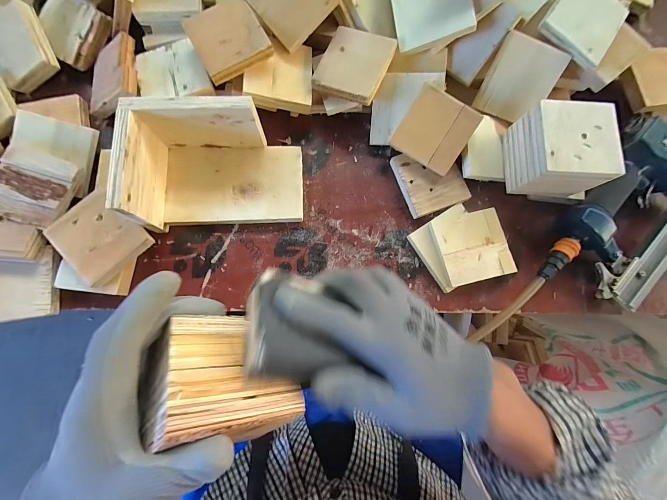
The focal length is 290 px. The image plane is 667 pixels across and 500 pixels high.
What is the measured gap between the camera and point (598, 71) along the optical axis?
0.38 metres

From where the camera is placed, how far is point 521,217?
0.41 m

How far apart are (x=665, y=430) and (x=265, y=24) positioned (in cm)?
75.3

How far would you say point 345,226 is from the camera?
0.39 m

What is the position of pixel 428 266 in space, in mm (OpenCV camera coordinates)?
(127, 22, 384)

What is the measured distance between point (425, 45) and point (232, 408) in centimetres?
44.1

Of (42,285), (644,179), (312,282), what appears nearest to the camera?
(312,282)

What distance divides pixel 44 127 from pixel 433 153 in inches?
19.56

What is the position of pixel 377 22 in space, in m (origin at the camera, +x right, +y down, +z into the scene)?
(0.060, -0.308, 0.391)

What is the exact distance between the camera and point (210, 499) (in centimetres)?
34.4

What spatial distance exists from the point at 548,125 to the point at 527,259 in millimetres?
172

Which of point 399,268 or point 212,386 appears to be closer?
point 212,386

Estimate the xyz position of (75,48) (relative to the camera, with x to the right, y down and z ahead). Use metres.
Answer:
(-0.351, -0.273, 0.391)

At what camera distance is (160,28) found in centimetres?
39.2

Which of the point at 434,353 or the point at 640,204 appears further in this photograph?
the point at 640,204

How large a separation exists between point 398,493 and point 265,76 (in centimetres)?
52.7

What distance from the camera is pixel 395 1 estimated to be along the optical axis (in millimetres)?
375

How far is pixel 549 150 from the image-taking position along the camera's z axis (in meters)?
0.32

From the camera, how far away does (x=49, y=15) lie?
398 millimetres

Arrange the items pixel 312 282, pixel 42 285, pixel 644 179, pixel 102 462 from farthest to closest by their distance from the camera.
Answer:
pixel 644 179, pixel 42 285, pixel 312 282, pixel 102 462

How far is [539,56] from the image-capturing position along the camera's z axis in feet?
1.18

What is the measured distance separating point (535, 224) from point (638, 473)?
13.60 inches
